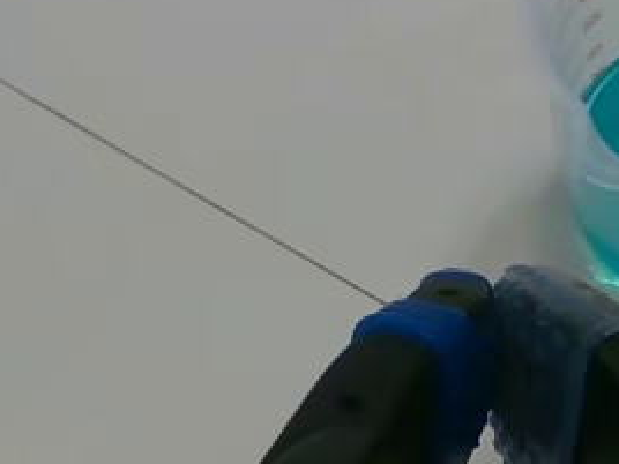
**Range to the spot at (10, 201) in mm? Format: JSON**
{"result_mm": 327}

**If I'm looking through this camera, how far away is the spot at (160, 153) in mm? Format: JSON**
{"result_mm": 317}

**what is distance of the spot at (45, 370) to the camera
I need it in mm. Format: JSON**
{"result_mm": 291}

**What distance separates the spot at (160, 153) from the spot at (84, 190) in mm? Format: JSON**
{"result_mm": 29}

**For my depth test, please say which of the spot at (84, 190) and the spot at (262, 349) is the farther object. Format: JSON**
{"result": "spot at (84, 190)"}

